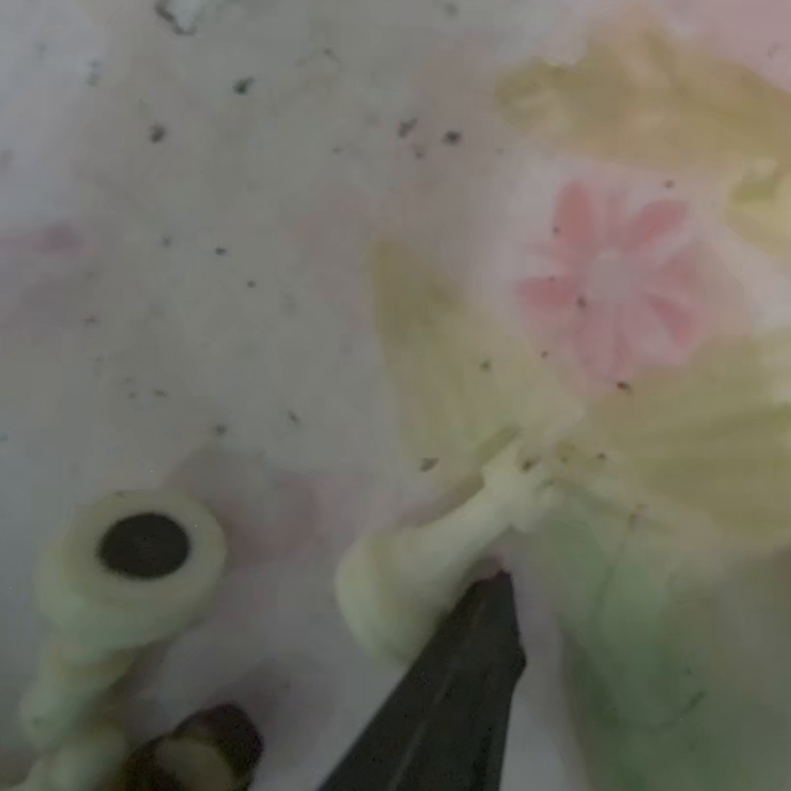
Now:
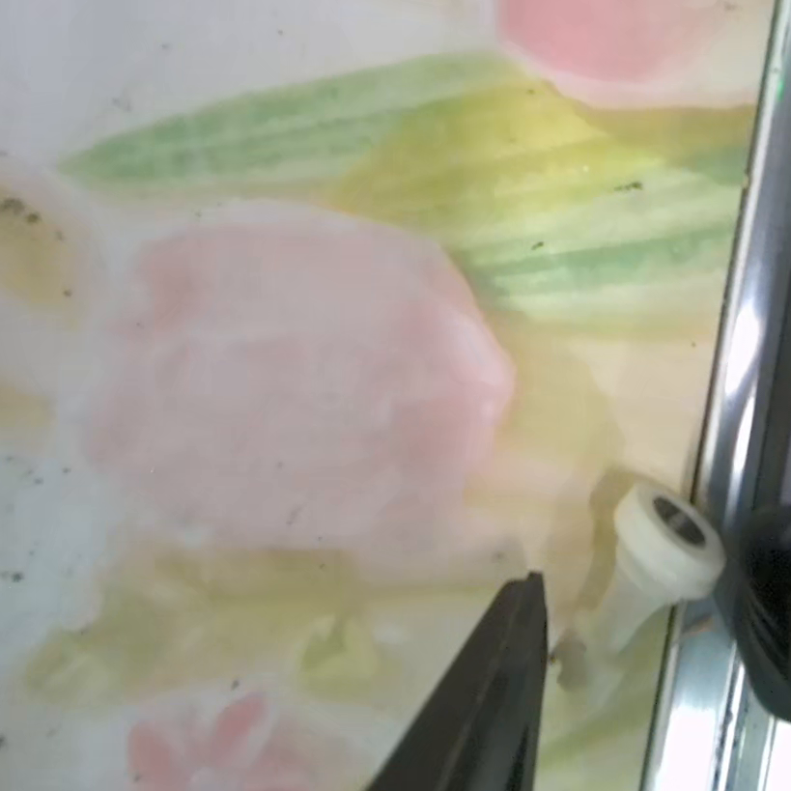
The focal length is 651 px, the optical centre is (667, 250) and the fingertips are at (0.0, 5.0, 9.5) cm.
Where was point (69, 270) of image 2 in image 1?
out of view
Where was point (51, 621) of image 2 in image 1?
[536, 47]
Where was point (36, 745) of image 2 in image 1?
[484, 155]
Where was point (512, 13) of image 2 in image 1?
out of view
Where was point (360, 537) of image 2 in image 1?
out of view
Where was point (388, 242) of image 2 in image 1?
out of view
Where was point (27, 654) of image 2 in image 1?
[506, 68]
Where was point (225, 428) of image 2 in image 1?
out of view
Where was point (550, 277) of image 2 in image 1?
out of view
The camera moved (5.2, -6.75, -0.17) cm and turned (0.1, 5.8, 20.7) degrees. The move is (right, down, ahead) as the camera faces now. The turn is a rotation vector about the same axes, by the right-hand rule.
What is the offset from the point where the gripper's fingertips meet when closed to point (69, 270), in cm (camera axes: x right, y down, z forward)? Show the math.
In image 1: out of view, so can't triangulate
Depth by eye: about 9.4 cm
Right of the camera = (x - centre x) * depth / focal length = (69 - 667) * 9.4 / 651 = -8.6 cm
Down from the camera = (y - centre y) * depth / focal length = (270 - 250) * 9.4 / 651 = 0.3 cm
Offset = (right, down, depth) - fingertips = (-8.6, 0.3, 9.4) - (0.0, 5.0, 9.5) = (-8.6, -4.7, -0.1) cm
Between the fingers? no
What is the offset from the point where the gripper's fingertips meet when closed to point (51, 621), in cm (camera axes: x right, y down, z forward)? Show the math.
In image 1: (536, 47)
Lens distortion: small
Without the rotation = (536, 47) rotated by (-0.1, -5.8, -20.7) degrees = (401, 115)
Disparity in y = 115 - 621 = -506 px
Pixels from centre = 115 - 250 = -135 px
Depth = (focal length * move down - pixels from centre * move ahead) / disparity = (651 * (-6.75) - (-135) * (-0.17)) / (-506) = (-4394.25 - 22.95) / (-506) = -4417.2 / (-506) = 8.7 cm
Right of the camera: about -8.3 cm
Down from the camera: about 4.7 cm
Offset = (right, down, depth) - fingertips = (-8.3, 4.7, 8.7) - (0.0, 5.0, 9.5) = (-8.3, -0.3, -0.8) cm
Between the fingers? no
